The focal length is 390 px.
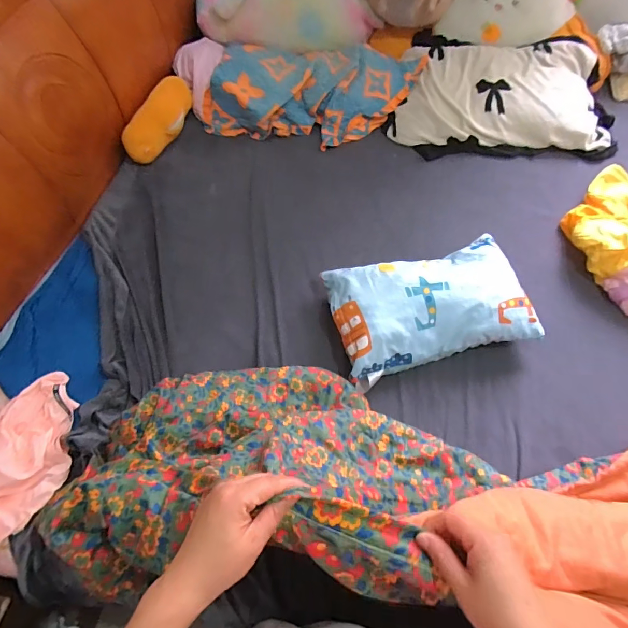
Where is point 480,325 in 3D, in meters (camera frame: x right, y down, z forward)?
(0.340, 0.023, 0.800)

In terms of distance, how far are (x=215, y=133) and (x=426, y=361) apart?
95.9cm

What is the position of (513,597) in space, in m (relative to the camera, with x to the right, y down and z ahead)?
(0.153, 0.218, 0.301)

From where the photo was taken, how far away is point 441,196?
106.7 cm

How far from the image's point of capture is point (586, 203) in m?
1.001

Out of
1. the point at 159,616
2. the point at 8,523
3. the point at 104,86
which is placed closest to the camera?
the point at 159,616

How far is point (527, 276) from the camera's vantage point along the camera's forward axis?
0.951 metres

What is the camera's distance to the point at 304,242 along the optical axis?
3.281ft

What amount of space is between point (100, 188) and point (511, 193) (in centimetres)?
112.3

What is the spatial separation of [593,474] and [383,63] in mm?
1198

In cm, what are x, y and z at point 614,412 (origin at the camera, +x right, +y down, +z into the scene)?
(63.8, 20.8, 83.1)

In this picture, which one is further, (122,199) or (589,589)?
(122,199)

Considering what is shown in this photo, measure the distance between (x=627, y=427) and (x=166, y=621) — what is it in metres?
0.934

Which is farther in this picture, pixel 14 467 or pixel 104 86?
pixel 104 86

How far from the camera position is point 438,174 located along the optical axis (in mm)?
1106

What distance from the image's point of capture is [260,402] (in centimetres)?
73.8

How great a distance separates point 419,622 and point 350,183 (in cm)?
99.4

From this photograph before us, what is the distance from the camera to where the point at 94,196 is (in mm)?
1071

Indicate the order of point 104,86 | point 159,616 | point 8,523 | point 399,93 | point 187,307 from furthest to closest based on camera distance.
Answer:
point 399,93 → point 104,86 → point 187,307 → point 8,523 → point 159,616

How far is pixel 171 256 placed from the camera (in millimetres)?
983

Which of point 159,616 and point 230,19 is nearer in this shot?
point 159,616

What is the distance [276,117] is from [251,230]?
0.416 m

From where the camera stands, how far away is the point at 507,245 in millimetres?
989
